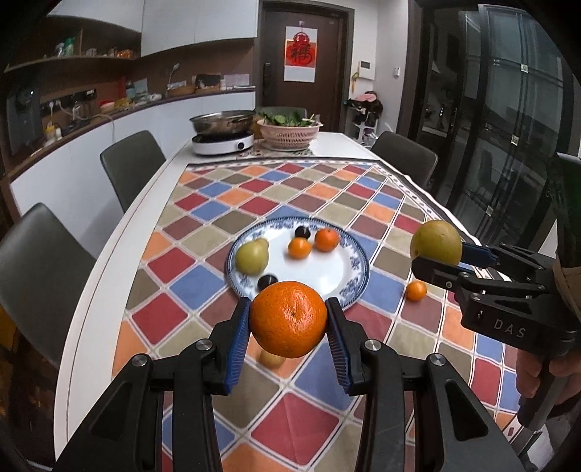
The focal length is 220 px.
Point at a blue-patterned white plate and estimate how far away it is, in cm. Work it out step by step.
Position in the image: (340, 272)
Opposite edges: (228, 253), (369, 267)
Span in pixels = √((369 − 228)² + (267 − 253)²) = 142 px
Physical span ≈ 22.1 cm
Depth = focal length × physical span ÷ span in pixels = 220 × 22.1 ÷ 142 = 34.2 cm
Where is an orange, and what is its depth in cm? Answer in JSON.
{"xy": [287, 313], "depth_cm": 9.8}
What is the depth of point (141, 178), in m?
0.720
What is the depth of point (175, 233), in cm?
40.0
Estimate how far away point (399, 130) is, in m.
1.620
